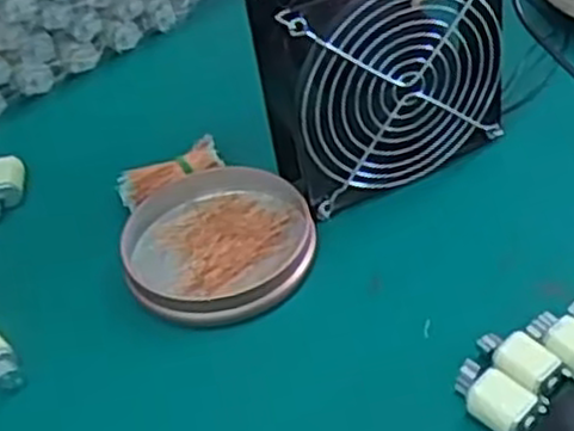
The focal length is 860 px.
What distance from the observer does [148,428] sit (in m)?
0.384

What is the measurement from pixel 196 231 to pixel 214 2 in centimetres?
20.4

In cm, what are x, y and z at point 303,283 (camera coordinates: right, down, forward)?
(0.9, 3.2, 41.9)

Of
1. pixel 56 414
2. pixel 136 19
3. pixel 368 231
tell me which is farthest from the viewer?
pixel 136 19

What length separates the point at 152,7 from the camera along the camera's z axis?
576mm

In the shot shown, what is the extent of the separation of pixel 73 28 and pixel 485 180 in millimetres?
270

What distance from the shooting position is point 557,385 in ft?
1.148

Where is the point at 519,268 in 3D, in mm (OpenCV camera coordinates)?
(113, 26, 413)

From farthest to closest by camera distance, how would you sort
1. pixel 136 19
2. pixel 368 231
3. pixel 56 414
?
pixel 136 19
pixel 368 231
pixel 56 414

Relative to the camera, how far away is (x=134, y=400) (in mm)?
396

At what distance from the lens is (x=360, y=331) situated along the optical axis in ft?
1.299

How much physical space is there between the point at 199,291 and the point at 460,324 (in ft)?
0.408

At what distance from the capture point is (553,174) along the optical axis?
1.502ft

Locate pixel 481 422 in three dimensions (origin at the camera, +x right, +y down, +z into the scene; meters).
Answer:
(0.078, 0.083, 0.348)

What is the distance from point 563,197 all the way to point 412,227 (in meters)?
0.085

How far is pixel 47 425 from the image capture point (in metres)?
0.389

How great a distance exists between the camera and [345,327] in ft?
1.309

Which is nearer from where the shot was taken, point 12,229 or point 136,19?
point 12,229

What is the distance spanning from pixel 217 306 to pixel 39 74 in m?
0.225

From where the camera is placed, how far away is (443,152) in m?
0.458

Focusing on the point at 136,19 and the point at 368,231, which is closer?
the point at 368,231

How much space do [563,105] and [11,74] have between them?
1.069ft
